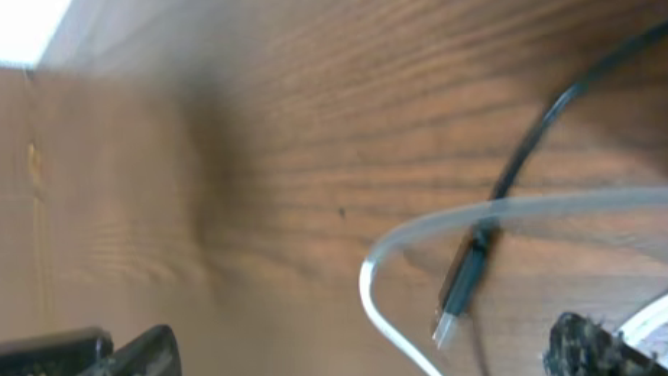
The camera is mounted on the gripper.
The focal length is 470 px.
Query: camera-to-spot at (46, 235) minus camera-to-spot at (398, 217) in inches? Roughly is fine.
Result: 21 inches
Query: How far from the camera would you say the spot at (350, 201) is in inches? Roughly is fine.
Result: 9 inches
Query: Depth estimate for the spot at (16, 249), please. Report lengths in inches. Roughly is fine.
Result: 30 inches
Query: From this vantage point, how far off is the spot at (382, 311) in inches? Roughly is fine.
Result: 8 inches
Query: What depth does the camera see the spot at (87, 60) at in inches? Roughly is fine.
Result: 21 inches
Query: Tell me how far into the scene the spot at (548, 26) sits, measured from the camera. Report lengths in inches. Roughly is fine.
Result: 6 inches
